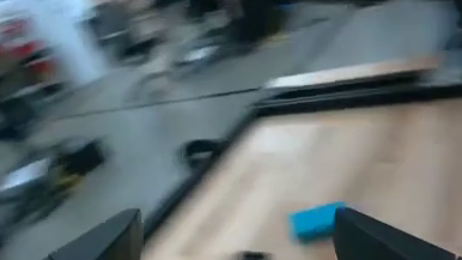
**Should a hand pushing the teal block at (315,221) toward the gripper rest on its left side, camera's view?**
No

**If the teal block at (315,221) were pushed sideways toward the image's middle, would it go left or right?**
Left

